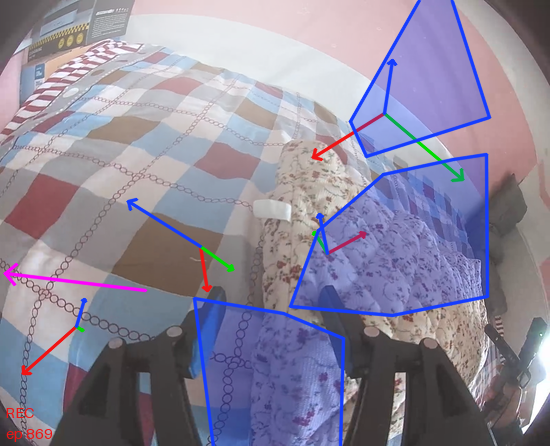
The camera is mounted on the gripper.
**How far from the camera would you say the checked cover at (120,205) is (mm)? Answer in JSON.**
{"value_mm": 157}

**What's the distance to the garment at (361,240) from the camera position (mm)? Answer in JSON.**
{"value_mm": 155}

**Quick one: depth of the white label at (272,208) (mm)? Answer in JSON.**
{"value_mm": 151}

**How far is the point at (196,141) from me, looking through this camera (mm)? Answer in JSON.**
{"value_mm": 250}

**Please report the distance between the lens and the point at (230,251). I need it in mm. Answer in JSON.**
{"value_mm": 188}

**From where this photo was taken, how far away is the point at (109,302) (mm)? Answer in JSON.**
{"value_mm": 114}

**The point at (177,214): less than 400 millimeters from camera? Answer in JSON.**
{"value": true}

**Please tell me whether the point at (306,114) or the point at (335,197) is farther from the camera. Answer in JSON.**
{"value": "point at (306,114)"}

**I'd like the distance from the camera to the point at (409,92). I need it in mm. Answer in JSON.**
{"value_mm": 399}

